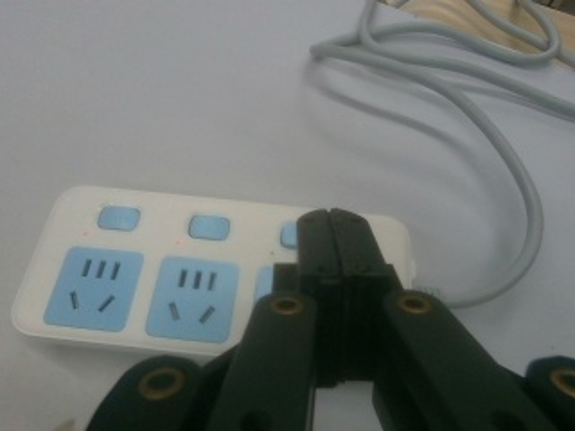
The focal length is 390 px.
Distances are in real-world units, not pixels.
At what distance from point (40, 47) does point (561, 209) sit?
346mm

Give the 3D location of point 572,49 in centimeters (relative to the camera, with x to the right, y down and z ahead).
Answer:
(22.7, -13.3, 30.5)

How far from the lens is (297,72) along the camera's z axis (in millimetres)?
260

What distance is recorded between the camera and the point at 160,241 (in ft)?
0.570

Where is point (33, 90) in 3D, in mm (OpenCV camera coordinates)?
(-161, -79, 249)

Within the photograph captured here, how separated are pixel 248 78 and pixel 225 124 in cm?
4.1

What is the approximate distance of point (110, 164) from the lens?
226 millimetres

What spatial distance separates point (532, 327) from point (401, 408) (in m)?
0.164

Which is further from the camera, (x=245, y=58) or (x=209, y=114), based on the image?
(x=245, y=58)

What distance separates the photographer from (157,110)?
0.243 metres

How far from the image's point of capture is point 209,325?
0.158 metres

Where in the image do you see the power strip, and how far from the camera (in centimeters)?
(148, 270), 16.8 centimeters

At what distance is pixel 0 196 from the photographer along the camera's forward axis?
0.706 ft

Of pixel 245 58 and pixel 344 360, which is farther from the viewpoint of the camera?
pixel 245 58

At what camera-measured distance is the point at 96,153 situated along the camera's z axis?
22.9 centimetres

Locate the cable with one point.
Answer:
[469, 101]

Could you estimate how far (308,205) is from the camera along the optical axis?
0.218 m

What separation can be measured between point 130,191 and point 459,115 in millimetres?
202

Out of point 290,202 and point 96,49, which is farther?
point 96,49
